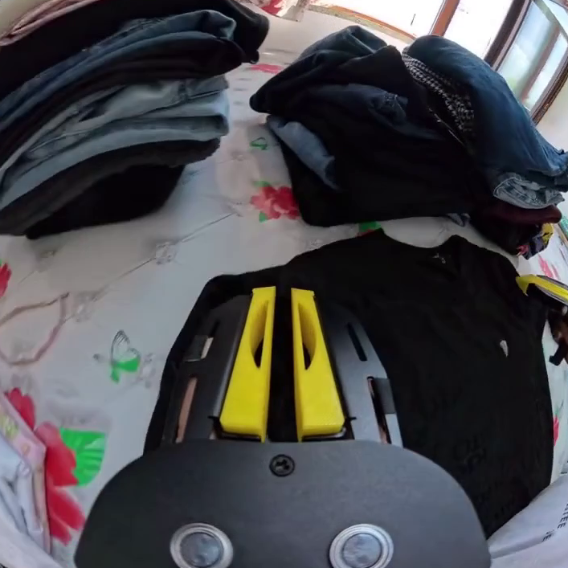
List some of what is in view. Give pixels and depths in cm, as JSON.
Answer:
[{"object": "bed", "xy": [140, 259], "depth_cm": 24.3}]

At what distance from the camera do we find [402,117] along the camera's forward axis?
0.20 m

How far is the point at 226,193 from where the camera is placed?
1.038 feet

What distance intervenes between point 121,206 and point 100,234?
5.2cm

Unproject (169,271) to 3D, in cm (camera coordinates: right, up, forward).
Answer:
(-13.2, 1.5, 24.3)

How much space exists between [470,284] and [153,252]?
474 millimetres

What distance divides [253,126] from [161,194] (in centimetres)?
30.2

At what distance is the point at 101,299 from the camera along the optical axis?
0.21 metres

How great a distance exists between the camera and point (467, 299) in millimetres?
285

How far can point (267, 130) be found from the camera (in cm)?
43.4

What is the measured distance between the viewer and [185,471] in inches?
1.64

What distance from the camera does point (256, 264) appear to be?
26.5 cm

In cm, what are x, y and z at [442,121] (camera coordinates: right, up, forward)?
(23.7, 24.7, 23.7)

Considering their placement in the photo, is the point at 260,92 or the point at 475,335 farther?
the point at 260,92

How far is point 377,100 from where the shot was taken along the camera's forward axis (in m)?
0.18

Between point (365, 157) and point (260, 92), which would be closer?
point (365, 157)

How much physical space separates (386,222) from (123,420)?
440 millimetres

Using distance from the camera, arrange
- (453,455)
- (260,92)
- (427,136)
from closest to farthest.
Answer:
(453,455) < (427,136) < (260,92)
